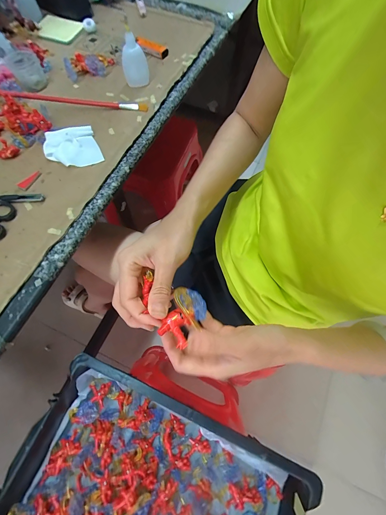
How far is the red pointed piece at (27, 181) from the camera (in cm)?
37.2
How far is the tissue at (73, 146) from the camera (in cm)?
38.9
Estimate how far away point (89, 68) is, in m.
0.438
